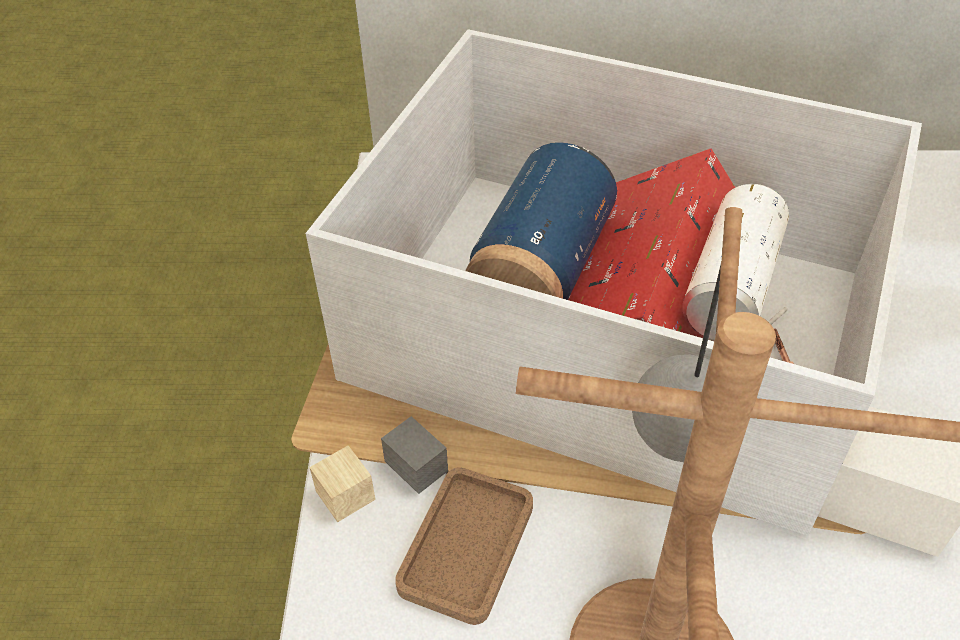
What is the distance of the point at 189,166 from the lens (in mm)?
2507

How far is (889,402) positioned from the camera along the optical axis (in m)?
0.790

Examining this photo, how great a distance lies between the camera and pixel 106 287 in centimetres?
220.6

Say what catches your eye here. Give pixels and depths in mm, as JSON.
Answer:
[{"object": "box", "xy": [898, 490], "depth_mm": 658}, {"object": "can", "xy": [753, 257], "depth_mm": 667}]

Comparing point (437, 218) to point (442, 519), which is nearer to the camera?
point (442, 519)

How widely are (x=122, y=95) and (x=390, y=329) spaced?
2.321m

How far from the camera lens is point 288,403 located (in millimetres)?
1966

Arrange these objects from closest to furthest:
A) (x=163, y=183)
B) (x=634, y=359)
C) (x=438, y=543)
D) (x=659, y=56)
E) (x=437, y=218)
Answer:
1. (x=634, y=359)
2. (x=438, y=543)
3. (x=437, y=218)
4. (x=659, y=56)
5. (x=163, y=183)

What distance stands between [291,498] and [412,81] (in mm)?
960

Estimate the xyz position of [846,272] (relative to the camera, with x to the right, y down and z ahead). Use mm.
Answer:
(344, -45, 886)

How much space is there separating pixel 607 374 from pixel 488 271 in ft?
0.377

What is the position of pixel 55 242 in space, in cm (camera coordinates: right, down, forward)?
(-104.1, -19.0, 231.4)

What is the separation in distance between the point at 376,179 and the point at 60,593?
1290mm

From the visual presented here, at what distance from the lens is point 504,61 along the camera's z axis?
873mm

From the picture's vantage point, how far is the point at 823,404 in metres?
0.601

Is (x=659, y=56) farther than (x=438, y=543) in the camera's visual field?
Yes

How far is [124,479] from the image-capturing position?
1.847 m

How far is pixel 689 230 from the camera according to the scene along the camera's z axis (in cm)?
71.8
